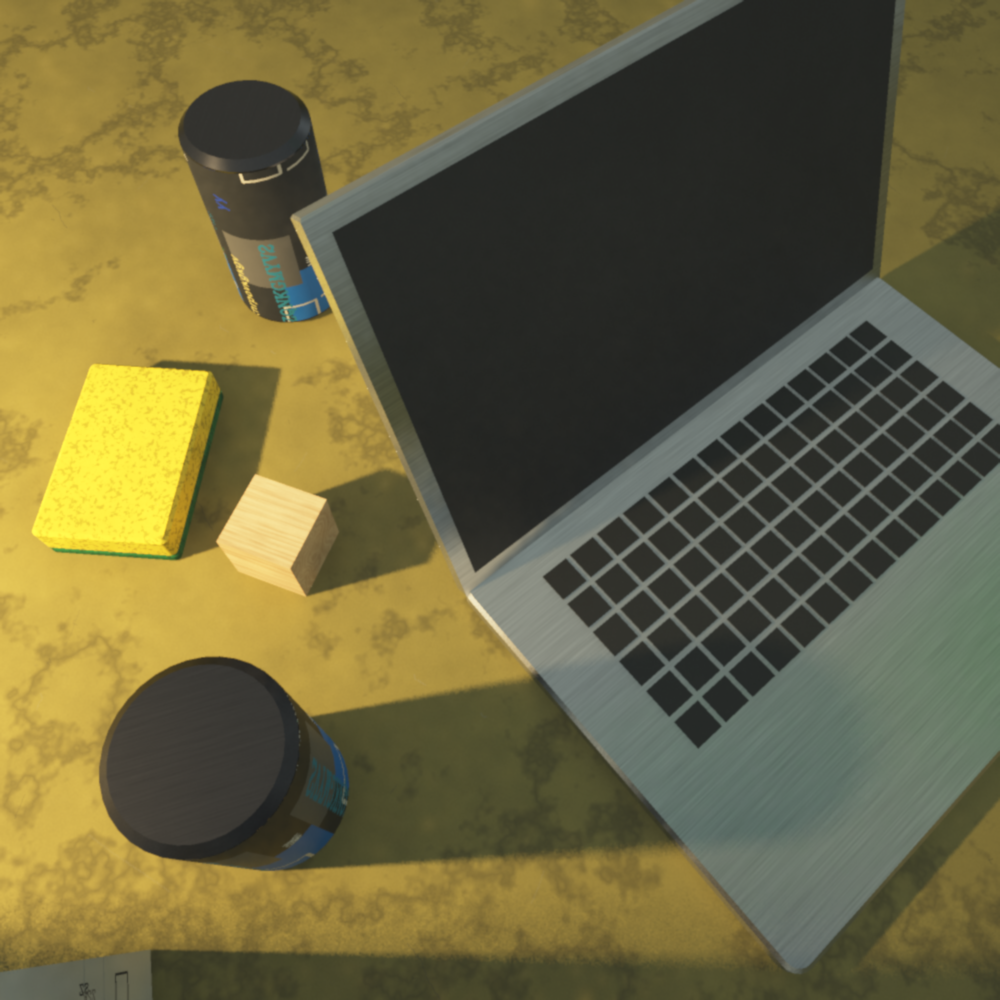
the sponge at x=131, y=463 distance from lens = 16.7 inches.
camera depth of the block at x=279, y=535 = 15.4 inches.
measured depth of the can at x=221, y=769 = 10.4 inches.
